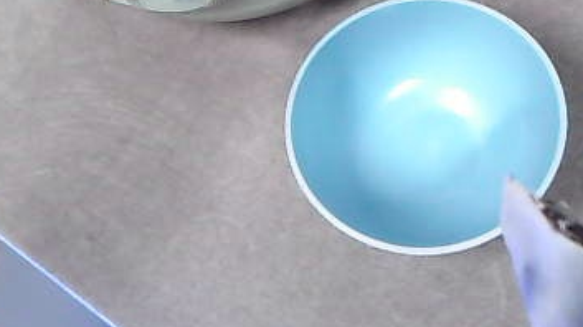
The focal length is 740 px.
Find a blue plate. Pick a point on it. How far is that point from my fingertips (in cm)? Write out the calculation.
Where the fingertips would meet: at (255, 212), depth ≈ 13.4 cm
Blue plate: at (428, 99), depth ≈ 37.6 cm
Forward = object depth − fingertip depth = 37.6 − 13.4 = 24.2 cm
Right of the fingertips ≈ 8.7 cm
Down from the fingertips ≈ -1.0 cm
Distance = √(forward² + right² + down²) = √(24.2² + 8.7² + (-1.0)²) = 25.7 cm
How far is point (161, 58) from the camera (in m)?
0.45
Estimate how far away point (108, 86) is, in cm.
45.3
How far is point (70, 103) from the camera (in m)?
0.46
